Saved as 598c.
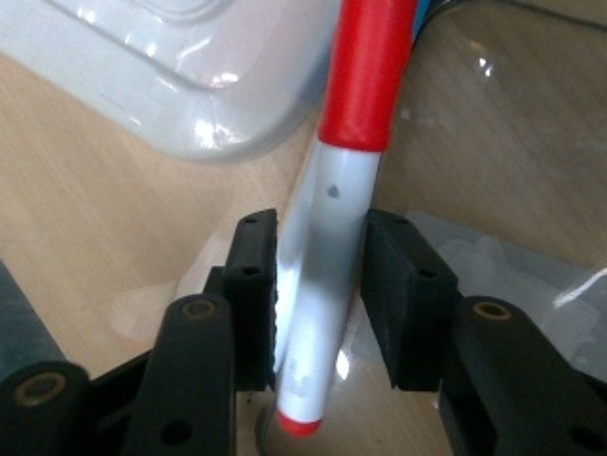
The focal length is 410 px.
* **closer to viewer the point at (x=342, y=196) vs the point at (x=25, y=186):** the point at (x=342, y=196)
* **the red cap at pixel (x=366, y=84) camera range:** 8.3 cm
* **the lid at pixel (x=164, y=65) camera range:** 13.2 cm
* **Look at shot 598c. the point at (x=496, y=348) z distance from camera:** 6.3 cm
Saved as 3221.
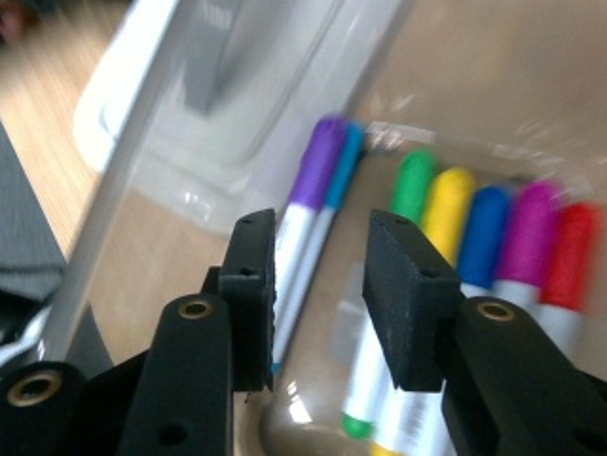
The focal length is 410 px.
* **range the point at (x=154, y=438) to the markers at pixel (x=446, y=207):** 17.1 cm
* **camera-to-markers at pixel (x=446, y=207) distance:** 19.2 cm
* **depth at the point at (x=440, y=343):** 7.8 cm
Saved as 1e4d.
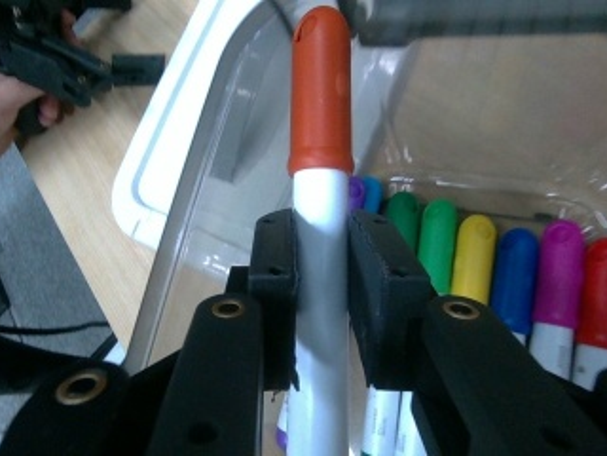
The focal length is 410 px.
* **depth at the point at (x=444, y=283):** 19.9 cm
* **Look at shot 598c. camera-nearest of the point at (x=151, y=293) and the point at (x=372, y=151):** the point at (x=372, y=151)
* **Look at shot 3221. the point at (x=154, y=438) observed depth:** 4.6 cm
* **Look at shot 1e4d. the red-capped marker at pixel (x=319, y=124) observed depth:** 10.0 cm
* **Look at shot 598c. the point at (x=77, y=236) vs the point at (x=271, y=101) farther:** the point at (x=77, y=236)
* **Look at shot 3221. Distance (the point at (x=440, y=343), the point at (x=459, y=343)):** 0.8 cm
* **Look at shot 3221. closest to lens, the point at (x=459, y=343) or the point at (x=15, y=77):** the point at (x=459, y=343)
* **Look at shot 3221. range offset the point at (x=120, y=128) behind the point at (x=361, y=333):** 6.0 cm
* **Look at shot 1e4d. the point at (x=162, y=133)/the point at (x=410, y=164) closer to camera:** the point at (x=410, y=164)
